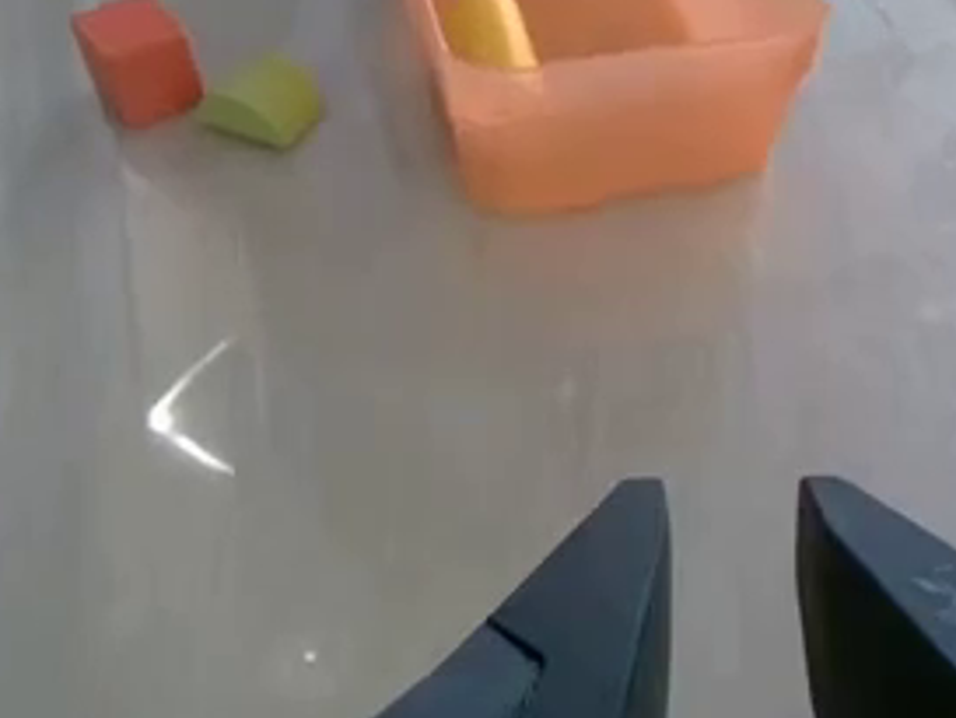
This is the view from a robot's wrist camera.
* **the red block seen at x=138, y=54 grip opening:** 32 mm
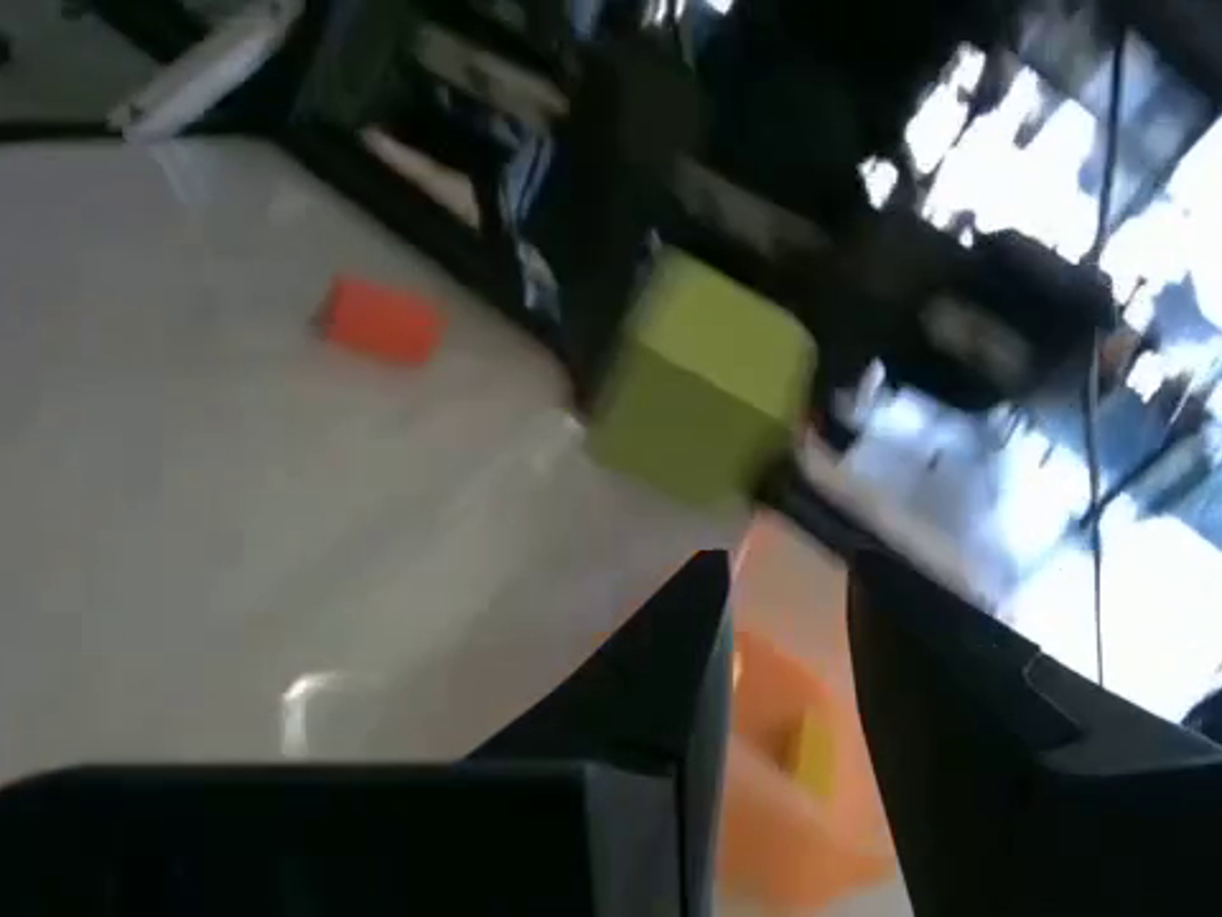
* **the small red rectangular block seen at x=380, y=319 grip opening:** 43 mm
